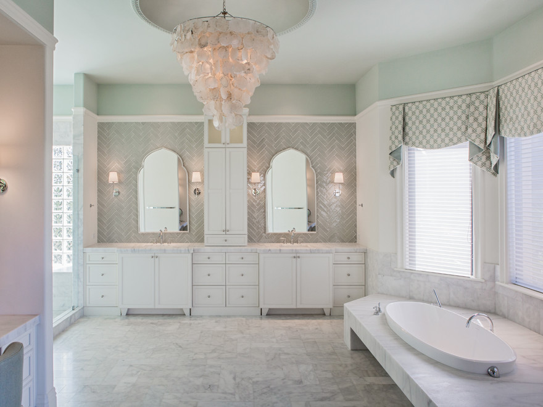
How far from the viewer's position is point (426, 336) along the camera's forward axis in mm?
3315

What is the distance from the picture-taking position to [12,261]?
2.38 meters

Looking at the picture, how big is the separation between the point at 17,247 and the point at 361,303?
3.16m

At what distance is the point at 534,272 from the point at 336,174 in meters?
2.49

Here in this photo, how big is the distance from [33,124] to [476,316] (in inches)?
141

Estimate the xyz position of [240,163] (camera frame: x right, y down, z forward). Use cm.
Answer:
(-40, -53, 464)

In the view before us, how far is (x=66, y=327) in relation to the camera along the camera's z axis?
13.6ft

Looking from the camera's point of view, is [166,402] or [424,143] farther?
[424,143]

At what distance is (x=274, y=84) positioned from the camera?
16.5 feet

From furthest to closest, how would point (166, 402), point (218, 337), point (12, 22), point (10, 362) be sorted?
point (218, 337) → point (166, 402) → point (12, 22) → point (10, 362)

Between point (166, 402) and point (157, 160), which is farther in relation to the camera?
point (157, 160)

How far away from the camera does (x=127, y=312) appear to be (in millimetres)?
4603

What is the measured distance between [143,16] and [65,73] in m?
2.28

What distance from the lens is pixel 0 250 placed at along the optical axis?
238 cm

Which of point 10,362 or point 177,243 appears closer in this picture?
point 10,362

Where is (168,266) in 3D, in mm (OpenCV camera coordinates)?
(-1328, 804, 4526)

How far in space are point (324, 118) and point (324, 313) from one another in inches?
106

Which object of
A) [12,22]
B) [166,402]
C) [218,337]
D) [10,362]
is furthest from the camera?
[218,337]

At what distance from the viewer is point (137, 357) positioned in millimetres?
3406

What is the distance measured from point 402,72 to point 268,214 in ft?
8.05

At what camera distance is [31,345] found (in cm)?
231

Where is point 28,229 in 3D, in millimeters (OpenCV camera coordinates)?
(-1659, 179, 2388)

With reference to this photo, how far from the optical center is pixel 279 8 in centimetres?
275
